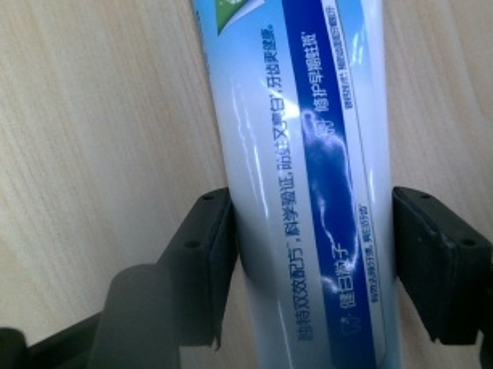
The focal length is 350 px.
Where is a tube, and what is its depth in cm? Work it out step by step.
Pixel: (295, 50)
Endpoints: (232, 196), (391, 187)
Size in the image = √((391 − 232)² + (196 − 187)²) = 159 px
Actual size ≈ 3.9 cm
Depth = focal length × actual size ÷ size in the image = 350 × 3.9 ÷ 159 = 8.6 cm
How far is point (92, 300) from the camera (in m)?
0.108
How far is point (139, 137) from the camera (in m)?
0.107
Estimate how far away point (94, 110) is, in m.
0.106
